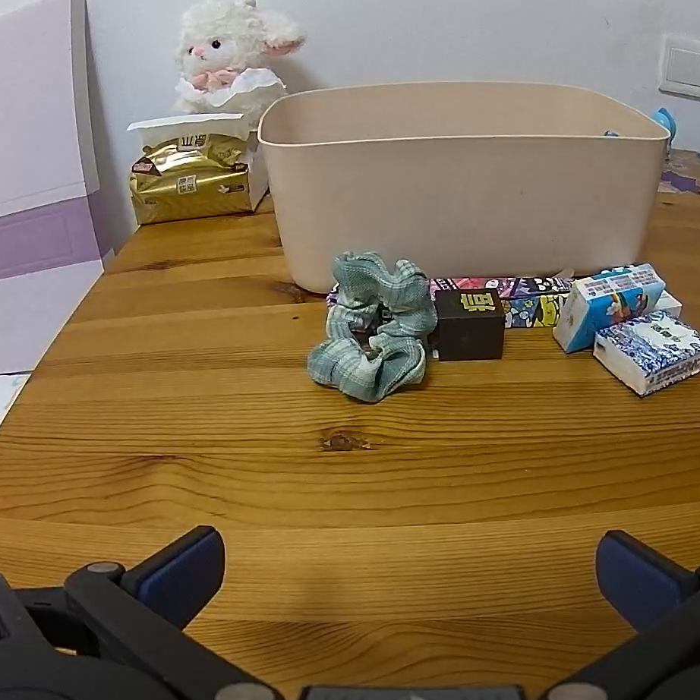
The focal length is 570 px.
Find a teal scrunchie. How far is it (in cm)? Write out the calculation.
Pixel: (392, 304)
Endpoints: (357, 398), (390, 270)
Span in pixels = sqrt((390 - 357)**2 + (398 - 270)**2) = 132 px
Actual span ~ 7.3 cm
Distance from the camera = focal length * actual span / span in pixels = 570 * 7.3 / 132 = 31.5 cm
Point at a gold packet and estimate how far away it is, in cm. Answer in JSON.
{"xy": [198, 167], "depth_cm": 51.9}
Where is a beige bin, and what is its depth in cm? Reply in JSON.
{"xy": [451, 178], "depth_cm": 34.0}
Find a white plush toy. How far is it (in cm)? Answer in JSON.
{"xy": [228, 40], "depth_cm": 52.9}
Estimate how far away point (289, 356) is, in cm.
35.8
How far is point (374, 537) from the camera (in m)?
0.253
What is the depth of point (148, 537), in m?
0.252
